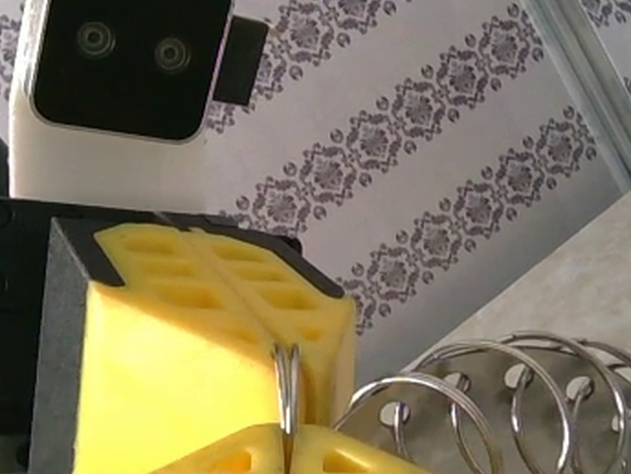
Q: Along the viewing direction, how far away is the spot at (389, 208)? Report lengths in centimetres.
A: Roughly 78.5 centimetres.
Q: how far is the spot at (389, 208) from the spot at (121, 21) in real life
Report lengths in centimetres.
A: Somewhere around 63.7 centimetres.
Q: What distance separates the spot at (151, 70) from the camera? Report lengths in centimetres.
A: Around 16.8 centimetres.
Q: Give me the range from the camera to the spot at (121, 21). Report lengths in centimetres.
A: Somewhere near 16.0 centimetres.
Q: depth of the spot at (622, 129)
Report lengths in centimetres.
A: Somewhere near 81.4 centimetres.
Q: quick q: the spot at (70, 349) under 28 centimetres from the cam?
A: Yes.
